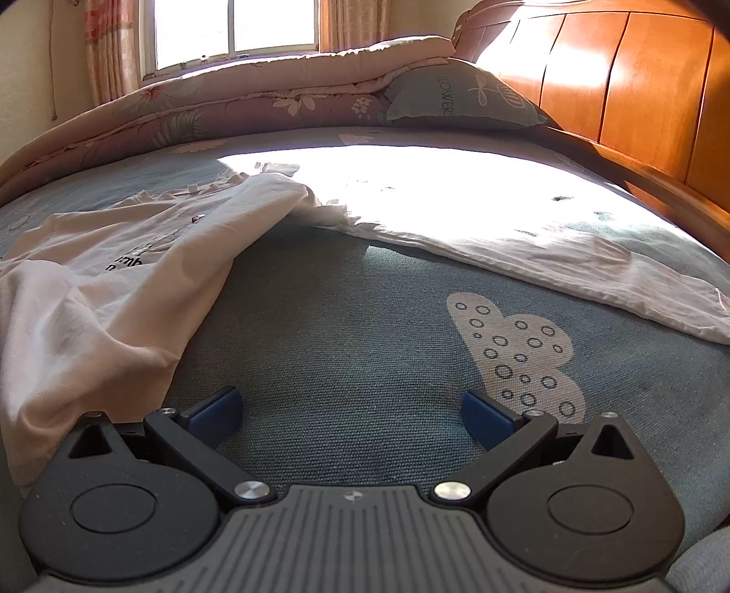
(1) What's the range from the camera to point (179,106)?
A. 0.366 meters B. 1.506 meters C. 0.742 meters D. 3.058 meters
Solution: C
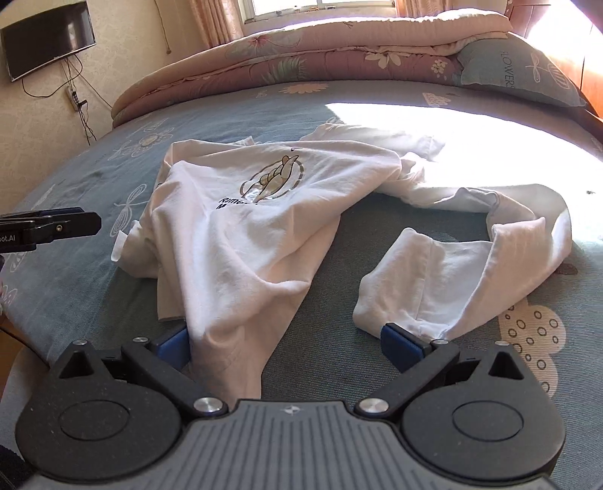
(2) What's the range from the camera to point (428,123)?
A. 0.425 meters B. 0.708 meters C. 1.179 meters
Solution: A
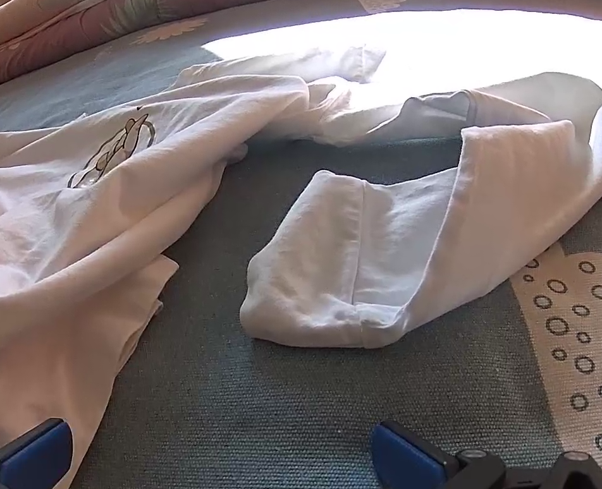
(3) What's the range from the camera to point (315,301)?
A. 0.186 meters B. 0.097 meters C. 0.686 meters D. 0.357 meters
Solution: A
